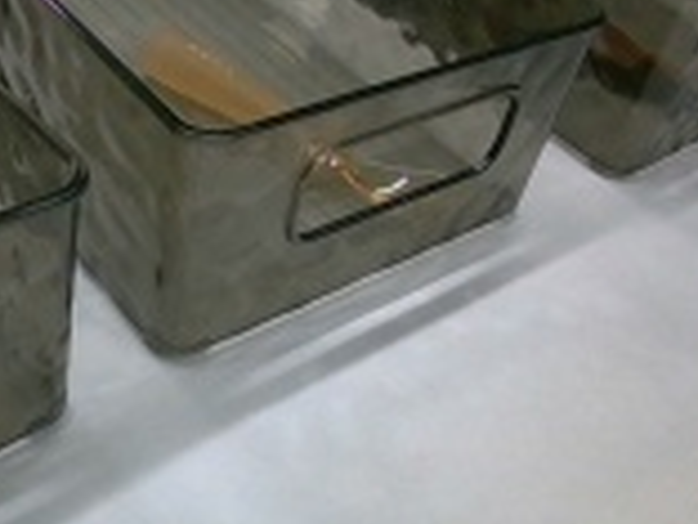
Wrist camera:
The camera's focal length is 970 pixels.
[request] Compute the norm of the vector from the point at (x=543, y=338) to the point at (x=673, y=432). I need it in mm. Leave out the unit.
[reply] 46
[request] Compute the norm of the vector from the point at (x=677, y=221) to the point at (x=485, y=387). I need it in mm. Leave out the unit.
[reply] 127
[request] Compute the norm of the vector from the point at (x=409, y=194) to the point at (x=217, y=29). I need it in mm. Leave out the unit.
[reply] 148
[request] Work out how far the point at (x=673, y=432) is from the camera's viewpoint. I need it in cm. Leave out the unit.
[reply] 28.3
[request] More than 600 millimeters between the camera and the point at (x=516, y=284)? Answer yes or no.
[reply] no
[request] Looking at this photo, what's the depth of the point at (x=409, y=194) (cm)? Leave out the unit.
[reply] 28.9
